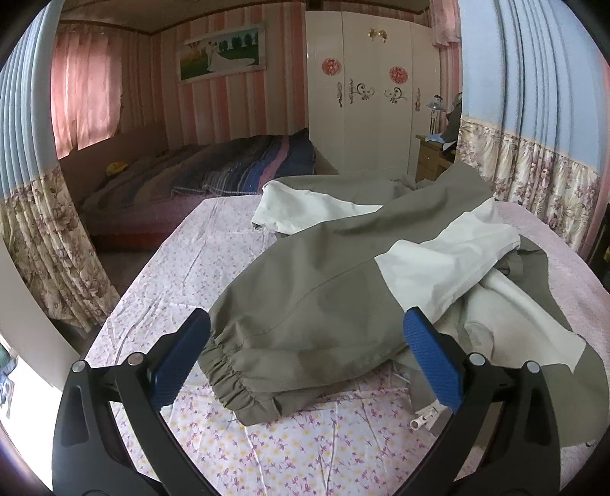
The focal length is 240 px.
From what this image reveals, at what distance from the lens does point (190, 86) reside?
2523 mm

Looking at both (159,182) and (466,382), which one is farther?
(159,182)

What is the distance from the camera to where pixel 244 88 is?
2.63 metres

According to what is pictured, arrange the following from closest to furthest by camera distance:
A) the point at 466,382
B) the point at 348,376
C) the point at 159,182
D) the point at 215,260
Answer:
1. the point at 466,382
2. the point at 348,376
3. the point at 215,260
4. the point at 159,182

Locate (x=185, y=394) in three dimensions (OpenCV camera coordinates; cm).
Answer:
(-11.8, 14.7, 17.4)

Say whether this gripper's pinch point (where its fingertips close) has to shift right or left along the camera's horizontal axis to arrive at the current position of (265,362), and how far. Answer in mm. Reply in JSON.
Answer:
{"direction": "left", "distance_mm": 29}

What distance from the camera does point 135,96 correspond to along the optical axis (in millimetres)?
2129

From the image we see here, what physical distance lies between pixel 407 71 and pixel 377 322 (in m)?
2.96

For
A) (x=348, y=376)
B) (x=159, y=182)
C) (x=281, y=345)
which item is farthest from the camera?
(x=159, y=182)

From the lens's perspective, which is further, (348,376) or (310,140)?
(310,140)

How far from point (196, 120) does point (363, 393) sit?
367.6 centimetres

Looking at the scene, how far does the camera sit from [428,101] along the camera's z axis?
2.13 m

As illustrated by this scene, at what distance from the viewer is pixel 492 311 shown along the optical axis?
0.585 feet

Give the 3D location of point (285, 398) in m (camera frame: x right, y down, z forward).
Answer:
(-0.015, 0.115, 0.148)

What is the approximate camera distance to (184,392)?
177 mm

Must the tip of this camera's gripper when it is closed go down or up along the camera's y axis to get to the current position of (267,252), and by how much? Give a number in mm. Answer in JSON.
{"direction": "up", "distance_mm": 27}

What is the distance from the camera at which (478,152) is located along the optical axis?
1.750ft

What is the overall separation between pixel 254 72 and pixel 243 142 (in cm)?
105.7

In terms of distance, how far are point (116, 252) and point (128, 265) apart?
0.34 metres

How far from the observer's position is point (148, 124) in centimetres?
250.8

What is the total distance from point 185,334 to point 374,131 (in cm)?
281.2

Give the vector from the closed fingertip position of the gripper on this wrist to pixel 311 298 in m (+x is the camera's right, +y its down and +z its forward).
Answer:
(0.005, 0.009, 0.058)

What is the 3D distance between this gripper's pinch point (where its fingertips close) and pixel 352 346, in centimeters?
5.4

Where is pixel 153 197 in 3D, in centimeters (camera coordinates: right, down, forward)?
(-107.3, -33.2, 138.6)

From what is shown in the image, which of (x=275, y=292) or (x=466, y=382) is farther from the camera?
(x=275, y=292)

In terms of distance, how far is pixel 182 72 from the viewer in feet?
7.79

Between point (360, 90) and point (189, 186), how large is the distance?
2.06 metres
